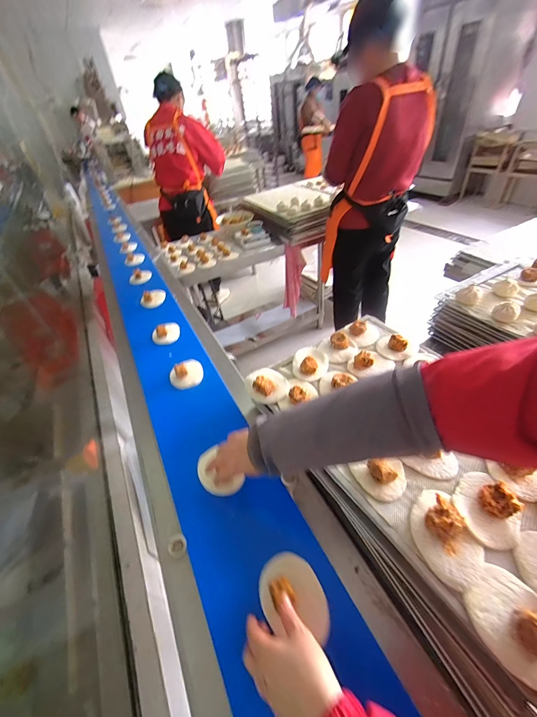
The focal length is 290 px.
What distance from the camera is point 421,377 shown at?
11.96 inches

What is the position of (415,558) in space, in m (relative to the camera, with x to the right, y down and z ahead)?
(0.200, 0.271, 0.394)

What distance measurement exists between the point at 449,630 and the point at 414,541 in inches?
3.81

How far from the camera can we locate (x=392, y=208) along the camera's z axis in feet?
4.261

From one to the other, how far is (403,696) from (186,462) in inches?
19.36

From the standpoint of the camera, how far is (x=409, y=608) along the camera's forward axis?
0.407 metres

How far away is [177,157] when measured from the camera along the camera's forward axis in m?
1.771

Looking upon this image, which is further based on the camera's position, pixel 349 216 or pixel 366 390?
pixel 349 216

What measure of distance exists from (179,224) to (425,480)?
2.212 m

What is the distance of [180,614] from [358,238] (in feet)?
5.100

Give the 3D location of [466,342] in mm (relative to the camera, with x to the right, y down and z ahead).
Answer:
(563, -46, 822)

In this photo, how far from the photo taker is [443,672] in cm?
36.7

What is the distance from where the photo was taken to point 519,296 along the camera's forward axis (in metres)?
0.779

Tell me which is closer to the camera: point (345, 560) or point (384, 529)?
point (384, 529)

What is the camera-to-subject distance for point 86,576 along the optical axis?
0.857 m

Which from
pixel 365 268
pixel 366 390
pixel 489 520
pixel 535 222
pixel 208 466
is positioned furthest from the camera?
pixel 365 268

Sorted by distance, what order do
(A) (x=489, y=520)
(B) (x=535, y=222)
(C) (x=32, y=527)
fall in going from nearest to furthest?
(A) (x=489, y=520) < (C) (x=32, y=527) < (B) (x=535, y=222)

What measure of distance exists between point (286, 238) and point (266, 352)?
2.516 ft

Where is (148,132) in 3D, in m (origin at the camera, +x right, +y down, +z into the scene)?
(-0.801, -1.507, 1.935)

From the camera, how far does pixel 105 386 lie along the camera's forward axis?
1.423 meters

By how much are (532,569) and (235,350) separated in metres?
1.734

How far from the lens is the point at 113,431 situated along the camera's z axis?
4.129 ft

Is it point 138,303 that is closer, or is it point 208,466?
point 208,466
